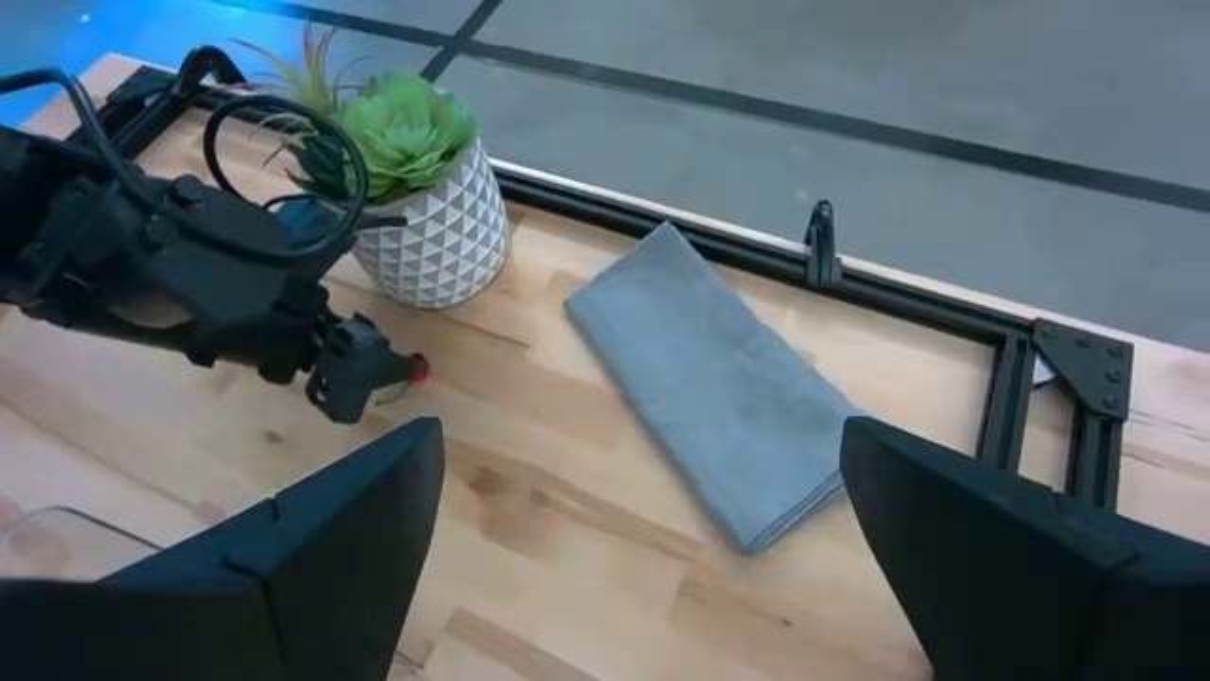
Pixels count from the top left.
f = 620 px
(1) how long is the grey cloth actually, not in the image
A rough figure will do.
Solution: 9 in
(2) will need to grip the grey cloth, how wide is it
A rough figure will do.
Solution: 5 in
